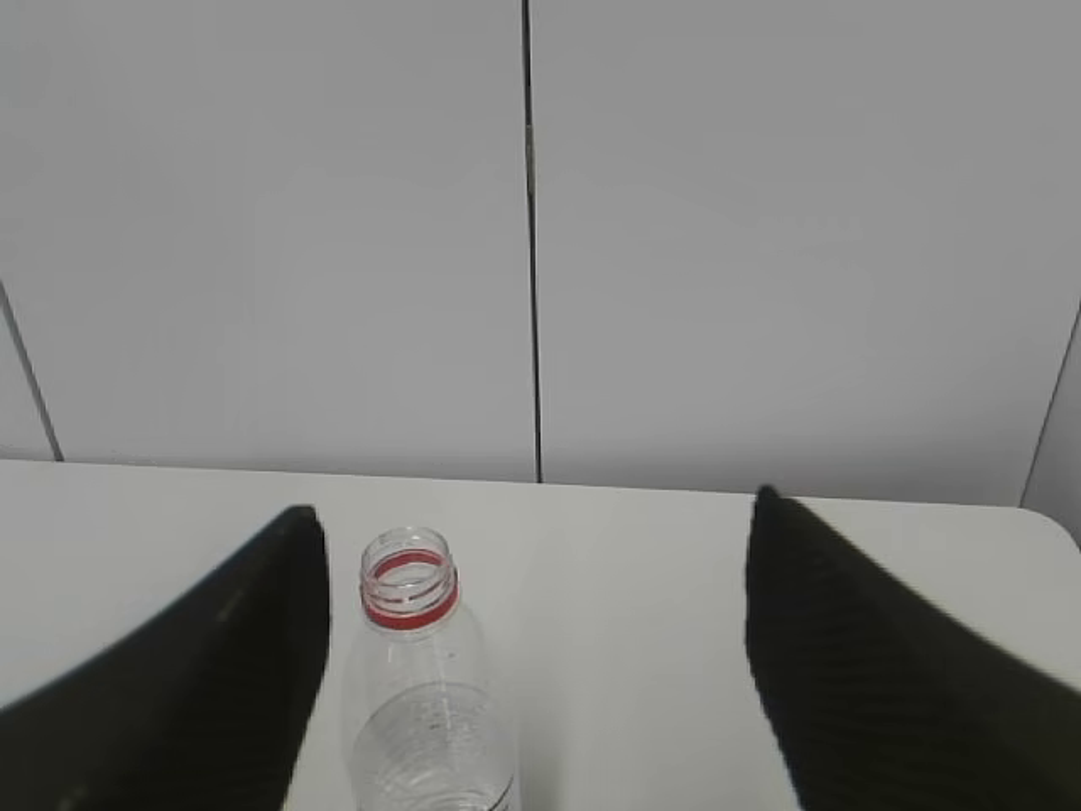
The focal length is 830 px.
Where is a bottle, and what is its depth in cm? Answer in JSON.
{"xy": [429, 739], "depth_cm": 27.9}
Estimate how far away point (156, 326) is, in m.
0.643
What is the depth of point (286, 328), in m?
0.634
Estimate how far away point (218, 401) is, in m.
0.672
